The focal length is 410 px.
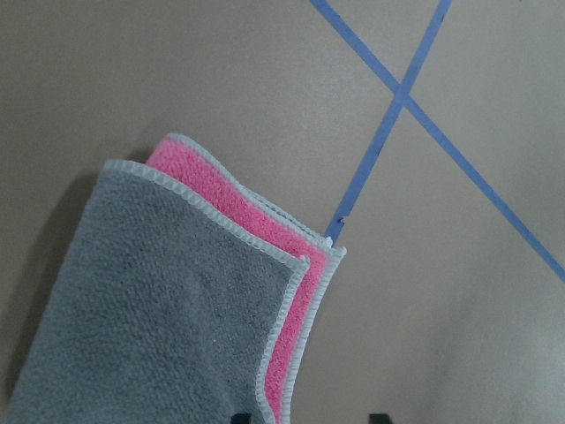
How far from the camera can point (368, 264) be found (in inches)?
10.52

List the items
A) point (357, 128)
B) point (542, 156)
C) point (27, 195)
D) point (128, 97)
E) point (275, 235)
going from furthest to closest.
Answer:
point (542, 156) → point (357, 128) → point (275, 235) → point (128, 97) → point (27, 195)

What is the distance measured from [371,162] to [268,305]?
0.401 ft

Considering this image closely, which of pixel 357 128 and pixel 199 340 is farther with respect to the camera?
pixel 357 128

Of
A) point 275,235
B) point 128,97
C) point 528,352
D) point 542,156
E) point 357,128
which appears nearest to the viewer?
point 128,97

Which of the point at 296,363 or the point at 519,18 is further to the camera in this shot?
the point at 519,18

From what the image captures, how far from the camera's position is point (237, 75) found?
22.7 centimetres

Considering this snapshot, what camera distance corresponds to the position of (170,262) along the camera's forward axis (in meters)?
0.183

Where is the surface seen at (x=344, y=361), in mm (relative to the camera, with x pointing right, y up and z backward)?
(38, -91, -252)

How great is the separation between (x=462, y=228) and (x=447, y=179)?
0.133 ft

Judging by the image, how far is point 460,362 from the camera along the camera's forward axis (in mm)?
311

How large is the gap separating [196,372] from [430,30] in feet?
0.946

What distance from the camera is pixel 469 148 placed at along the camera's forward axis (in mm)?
328

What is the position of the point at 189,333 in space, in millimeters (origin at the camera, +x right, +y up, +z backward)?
(-42, -54, -186)

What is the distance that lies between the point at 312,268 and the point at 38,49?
168 mm

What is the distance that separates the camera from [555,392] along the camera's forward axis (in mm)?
378

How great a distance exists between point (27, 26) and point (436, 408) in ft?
1.100

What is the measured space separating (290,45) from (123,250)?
0.155 metres

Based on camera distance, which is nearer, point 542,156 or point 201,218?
point 201,218

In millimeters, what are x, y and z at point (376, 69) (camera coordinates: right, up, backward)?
(64, 99, -280)

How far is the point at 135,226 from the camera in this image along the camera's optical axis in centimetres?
17.7

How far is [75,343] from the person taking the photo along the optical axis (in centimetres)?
16.7

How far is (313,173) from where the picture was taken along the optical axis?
249 millimetres
